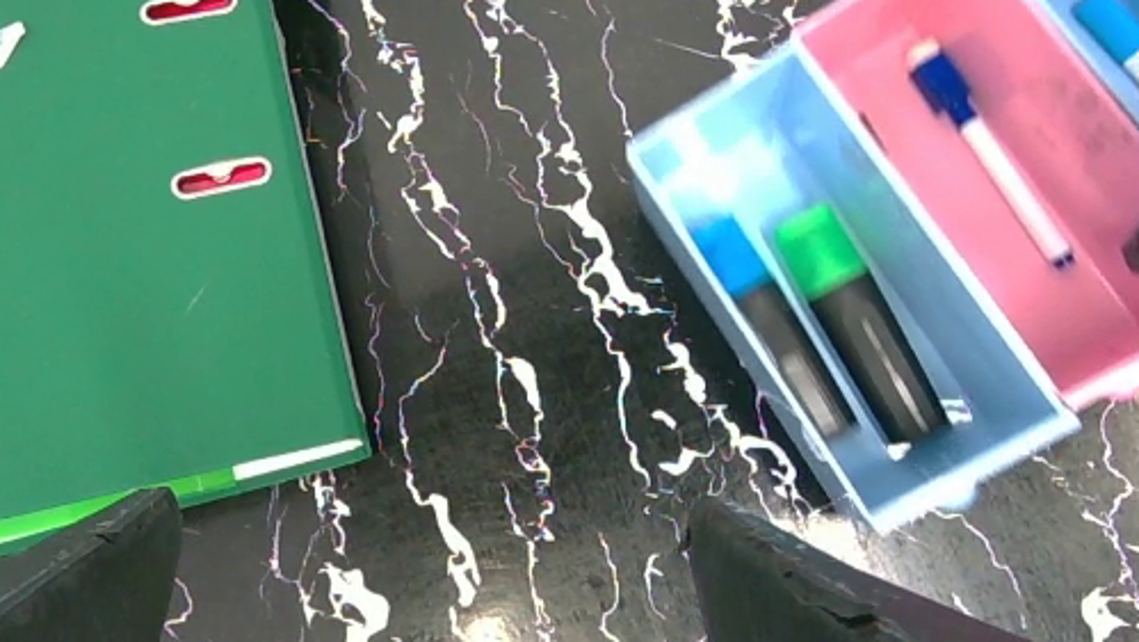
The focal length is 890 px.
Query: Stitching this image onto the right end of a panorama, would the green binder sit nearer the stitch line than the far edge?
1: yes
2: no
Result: 1
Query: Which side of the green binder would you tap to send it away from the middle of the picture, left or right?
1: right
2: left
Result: 1
